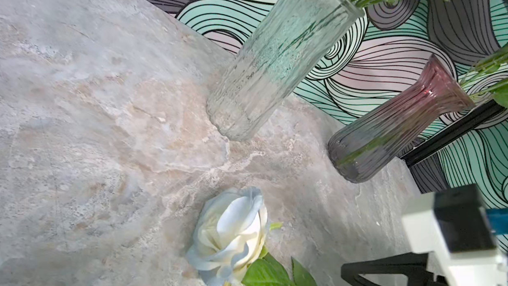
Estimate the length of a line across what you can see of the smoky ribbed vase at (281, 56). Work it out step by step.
True size ≈ 7.1 cm
Edge pixels: (254, 31), (304, 77)
Apparent size = sqrt((304 - 254)^2 + (77 - 31)^2) = 68 px
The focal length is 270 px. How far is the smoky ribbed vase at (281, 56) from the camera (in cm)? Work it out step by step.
Distance from the camera = focal length * true size / apparent size = 270 * 7.1 / 68 = 28.2 cm
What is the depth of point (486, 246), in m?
0.165
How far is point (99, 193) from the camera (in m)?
0.224
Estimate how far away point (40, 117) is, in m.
0.226
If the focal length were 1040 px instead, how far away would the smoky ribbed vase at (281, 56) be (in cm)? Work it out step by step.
Distance from the camera = focal length * true size / apparent size = 1040 * 7.1 / 68 = 108.6 cm
